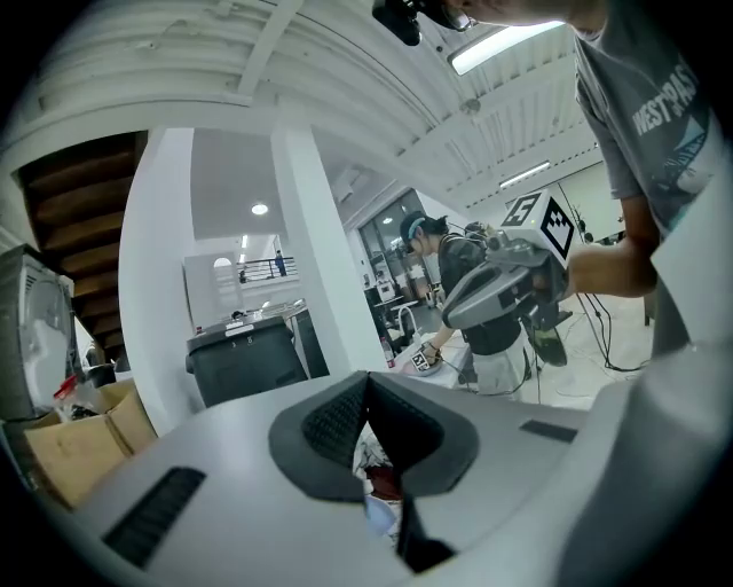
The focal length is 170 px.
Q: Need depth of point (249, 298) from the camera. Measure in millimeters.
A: 4143 millimeters
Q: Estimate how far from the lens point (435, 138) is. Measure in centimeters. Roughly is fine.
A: 158 centimeters
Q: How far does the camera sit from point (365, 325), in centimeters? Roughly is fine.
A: 80 centimeters
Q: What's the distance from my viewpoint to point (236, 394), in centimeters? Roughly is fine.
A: 60 centimeters
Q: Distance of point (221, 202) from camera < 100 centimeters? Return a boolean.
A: false
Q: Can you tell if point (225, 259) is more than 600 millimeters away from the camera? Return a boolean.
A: true
